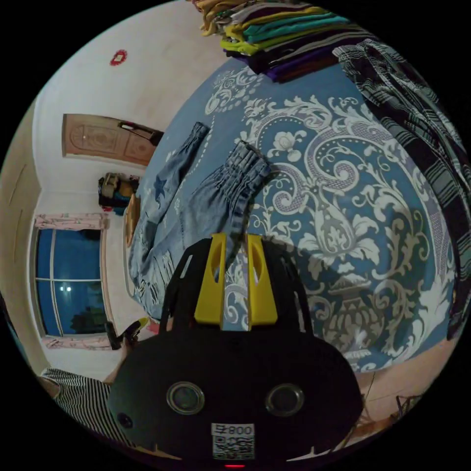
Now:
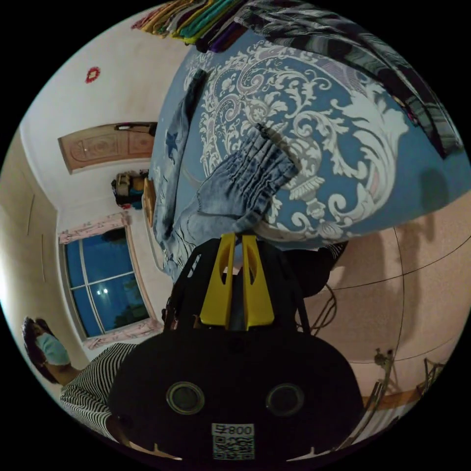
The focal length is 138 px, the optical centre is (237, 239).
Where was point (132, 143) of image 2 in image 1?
[130, 146]
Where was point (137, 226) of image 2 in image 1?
[113, 232]
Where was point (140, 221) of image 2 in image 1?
[117, 228]
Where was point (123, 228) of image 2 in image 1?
[99, 231]
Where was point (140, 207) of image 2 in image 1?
[120, 214]
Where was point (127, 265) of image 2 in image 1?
[95, 269]
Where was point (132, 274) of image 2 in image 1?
[99, 281]
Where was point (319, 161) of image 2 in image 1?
[374, 340]
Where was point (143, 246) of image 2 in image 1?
[115, 256]
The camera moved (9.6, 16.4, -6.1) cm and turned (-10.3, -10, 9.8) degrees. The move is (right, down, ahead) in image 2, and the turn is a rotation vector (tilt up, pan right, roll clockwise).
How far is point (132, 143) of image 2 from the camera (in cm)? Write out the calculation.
Match in image 1: (130, 146)
Lens distortion: too large to triangulate
Depth by eye ≈ 197.3 cm
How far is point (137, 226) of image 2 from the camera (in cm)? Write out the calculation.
Match in image 1: (113, 232)
Lens distortion: too large to triangulate
Depth by eye ≈ 317.0 cm
